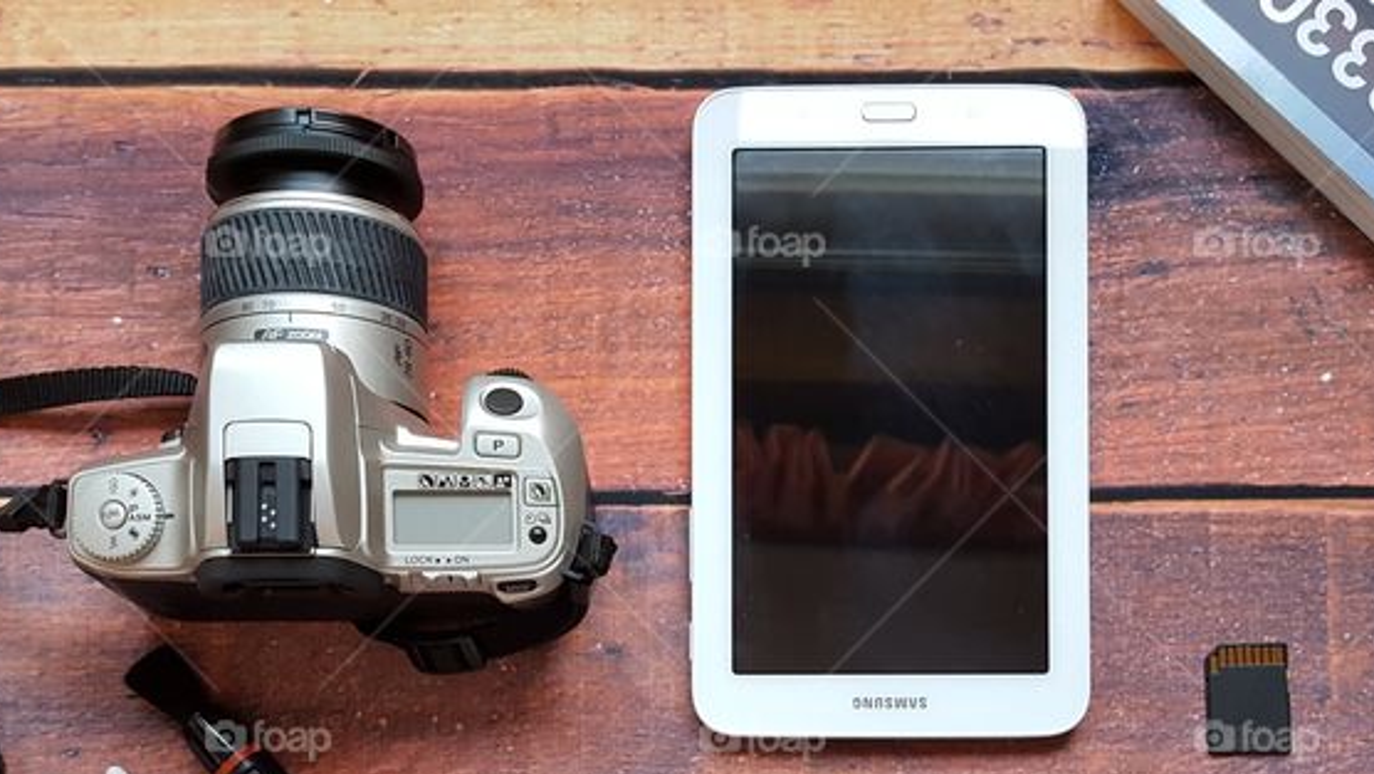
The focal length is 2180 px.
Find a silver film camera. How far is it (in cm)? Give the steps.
Pixel: (344, 431)
Edge pixels: (221, 129), (443, 668)
Span in pixels = sqrt((443 - 221)**2 + (668 - 129)**2) = 583 px
Real span ~ 15.0 cm
Depth = focal length * real span / span in pixels = 2180 * 15.0 / 583 = 56.1 cm
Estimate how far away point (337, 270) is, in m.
0.57
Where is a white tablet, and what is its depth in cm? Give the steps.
Pixel: (888, 414)
Edge pixels: (888, 87), (888, 735)
Span in pixels = 735 - 87 = 648 px
Real span ~ 18.5 cm
Depth = focal length * real span / span in pixels = 2180 * 18.5 / 648 = 62.2 cm
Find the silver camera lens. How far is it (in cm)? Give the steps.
Pixel: (320, 243)
Edge pixels: (253, 112), (421, 416)
Span in pixels = sqrt((421 - 253)**2 + (416 - 112)**2) = 347 px
Real span ~ 9.1 cm
Depth = focal length * real span / span in pixels = 2180 * 9.1 / 347 = 57.2 cm
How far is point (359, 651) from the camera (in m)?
0.63
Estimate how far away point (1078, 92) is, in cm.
63.8
